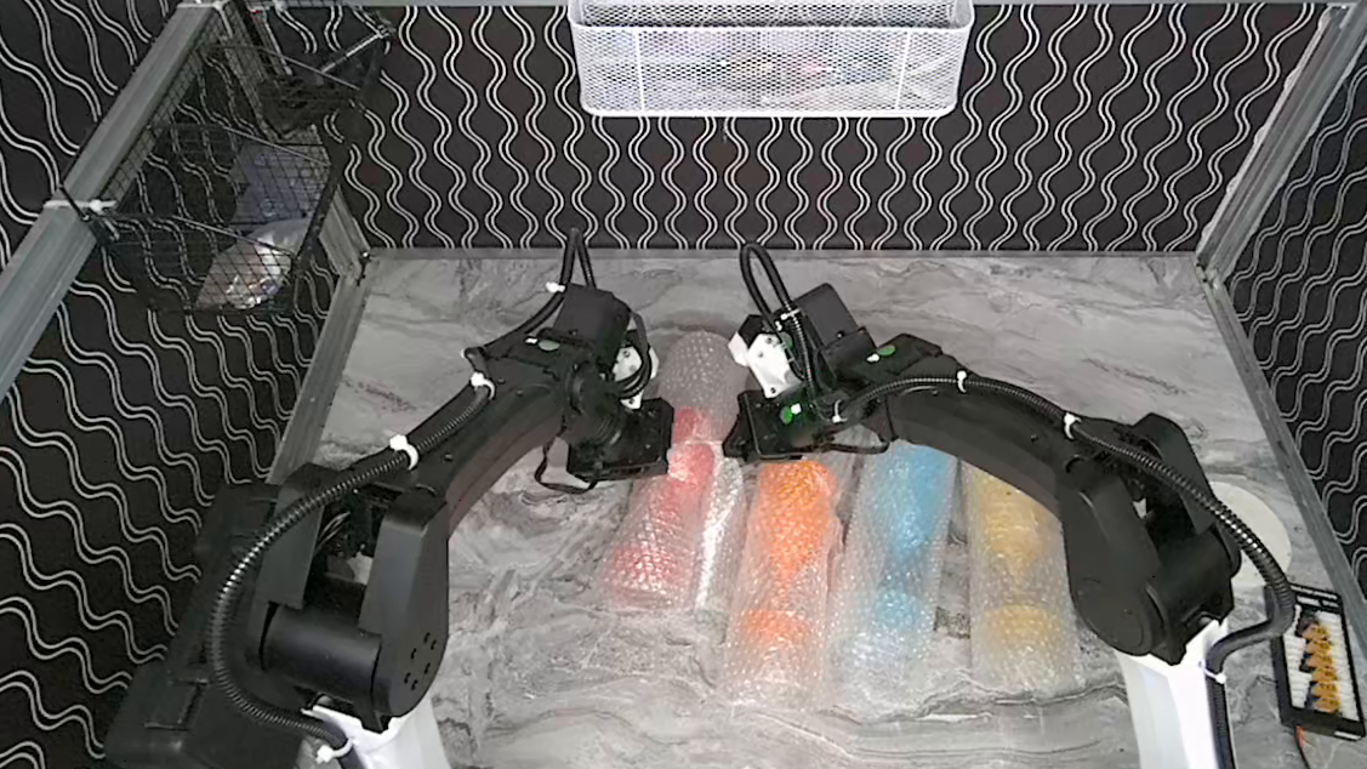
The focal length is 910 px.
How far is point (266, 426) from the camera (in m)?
1.063
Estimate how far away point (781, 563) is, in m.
0.857
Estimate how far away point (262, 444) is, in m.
1.052
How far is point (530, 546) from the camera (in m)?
0.964
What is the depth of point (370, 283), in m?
1.213
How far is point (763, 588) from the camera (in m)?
0.845
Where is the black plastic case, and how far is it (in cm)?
(198, 735), 66.7 cm
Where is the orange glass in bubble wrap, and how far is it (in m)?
(779, 645), 0.811 m
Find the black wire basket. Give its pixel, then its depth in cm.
(214, 178), 95.2 cm
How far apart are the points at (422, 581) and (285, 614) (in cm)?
7.8
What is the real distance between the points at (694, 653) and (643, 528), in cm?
13.5
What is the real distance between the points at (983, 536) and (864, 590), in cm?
14.1
